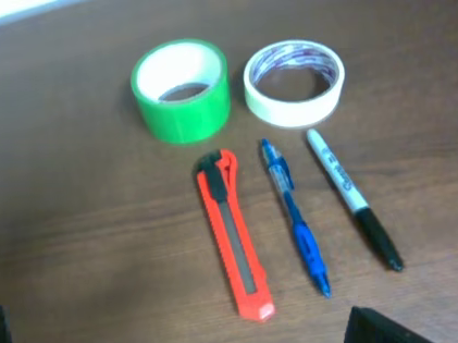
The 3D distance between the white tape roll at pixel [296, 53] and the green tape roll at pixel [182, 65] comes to 12 cm.
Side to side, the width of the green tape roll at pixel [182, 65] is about 8 cm.
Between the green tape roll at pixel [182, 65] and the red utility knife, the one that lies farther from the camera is the green tape roll.
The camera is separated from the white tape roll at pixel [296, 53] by 36 cm.
